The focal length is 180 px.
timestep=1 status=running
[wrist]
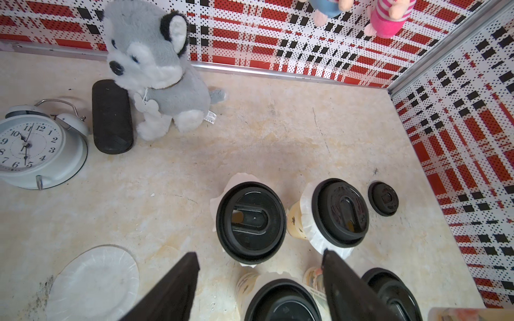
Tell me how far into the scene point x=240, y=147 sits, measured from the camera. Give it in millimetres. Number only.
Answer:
447
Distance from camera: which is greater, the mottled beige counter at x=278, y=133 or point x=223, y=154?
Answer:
mottled beige counter at x=278, y=133
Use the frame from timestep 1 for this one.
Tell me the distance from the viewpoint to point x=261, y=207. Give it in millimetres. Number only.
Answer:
217
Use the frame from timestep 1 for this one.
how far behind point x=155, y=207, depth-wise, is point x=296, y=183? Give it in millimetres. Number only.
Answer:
103
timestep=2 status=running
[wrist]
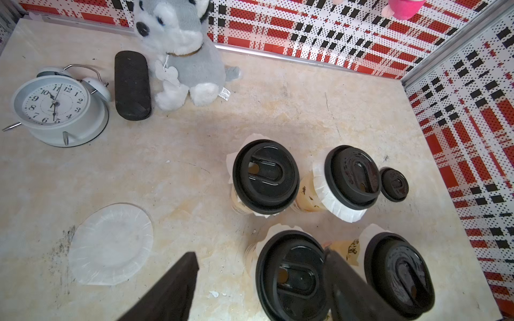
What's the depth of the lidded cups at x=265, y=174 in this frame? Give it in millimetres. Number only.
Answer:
219
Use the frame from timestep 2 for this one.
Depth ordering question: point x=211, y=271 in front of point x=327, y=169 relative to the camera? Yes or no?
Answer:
no
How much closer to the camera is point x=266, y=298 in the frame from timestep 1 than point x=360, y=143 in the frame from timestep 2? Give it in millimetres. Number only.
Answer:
339
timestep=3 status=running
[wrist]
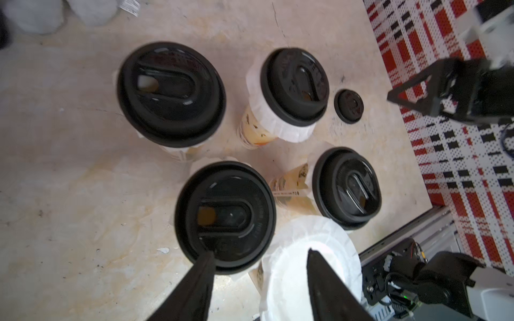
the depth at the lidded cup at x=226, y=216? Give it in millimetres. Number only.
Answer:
147
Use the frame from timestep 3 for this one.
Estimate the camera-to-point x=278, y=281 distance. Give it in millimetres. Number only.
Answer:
165
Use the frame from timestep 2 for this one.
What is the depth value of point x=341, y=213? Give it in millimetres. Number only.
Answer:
240
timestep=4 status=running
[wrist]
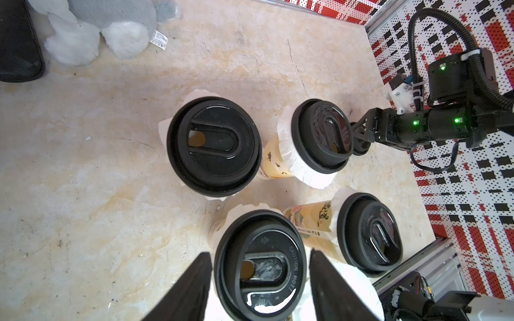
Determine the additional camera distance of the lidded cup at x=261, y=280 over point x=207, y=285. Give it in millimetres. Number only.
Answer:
58
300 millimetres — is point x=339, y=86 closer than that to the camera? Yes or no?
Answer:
no
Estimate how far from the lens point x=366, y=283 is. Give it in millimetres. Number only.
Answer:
198
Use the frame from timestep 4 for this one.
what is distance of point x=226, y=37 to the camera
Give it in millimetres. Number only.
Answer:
412
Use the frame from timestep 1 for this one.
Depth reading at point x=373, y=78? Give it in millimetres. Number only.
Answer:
694
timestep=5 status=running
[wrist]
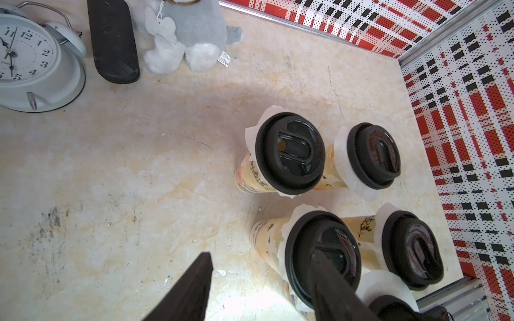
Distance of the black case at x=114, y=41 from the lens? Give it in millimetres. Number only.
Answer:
299
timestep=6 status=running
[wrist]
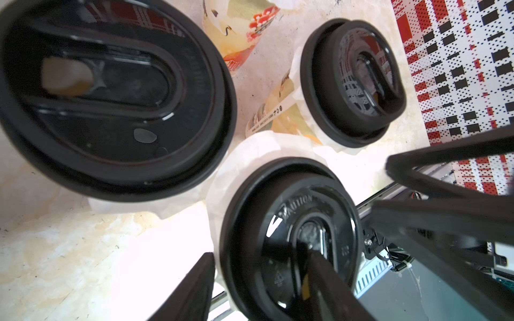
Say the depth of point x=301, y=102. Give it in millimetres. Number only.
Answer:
131
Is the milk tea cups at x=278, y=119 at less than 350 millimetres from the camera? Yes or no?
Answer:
yes
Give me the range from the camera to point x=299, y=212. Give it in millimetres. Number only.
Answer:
90
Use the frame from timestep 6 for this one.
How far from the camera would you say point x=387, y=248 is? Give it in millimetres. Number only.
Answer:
368
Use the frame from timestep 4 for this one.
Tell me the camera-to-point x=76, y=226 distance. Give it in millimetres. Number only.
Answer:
247
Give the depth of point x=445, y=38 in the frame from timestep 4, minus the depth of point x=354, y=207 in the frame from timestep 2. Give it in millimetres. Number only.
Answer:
291
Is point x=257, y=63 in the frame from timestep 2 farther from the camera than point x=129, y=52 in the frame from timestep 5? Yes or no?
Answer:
yes
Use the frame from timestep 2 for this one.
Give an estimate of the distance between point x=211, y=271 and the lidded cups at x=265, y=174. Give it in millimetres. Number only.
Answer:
223
